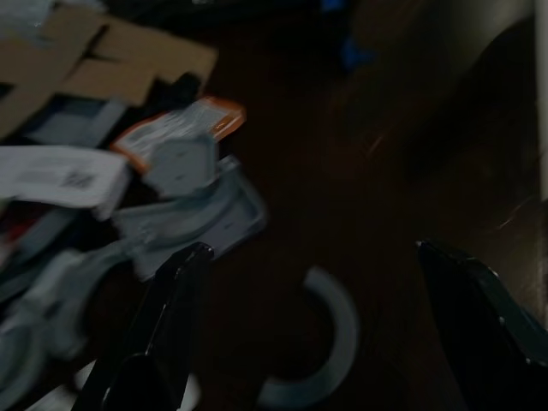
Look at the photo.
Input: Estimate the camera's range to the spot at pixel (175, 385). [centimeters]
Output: It's about 7.4 centimeters away.
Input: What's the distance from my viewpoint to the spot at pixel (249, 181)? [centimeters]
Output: The camera is 23.4 centimeters from the spot at pixel (249, 181).
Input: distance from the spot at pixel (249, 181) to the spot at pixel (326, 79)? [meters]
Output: roughly 0.105 meters
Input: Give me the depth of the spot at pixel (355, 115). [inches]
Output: Maybe 9.6 inches.
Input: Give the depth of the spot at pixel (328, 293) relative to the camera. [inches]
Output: 7.0 inches, roughly.
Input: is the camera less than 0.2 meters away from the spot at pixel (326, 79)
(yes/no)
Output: no
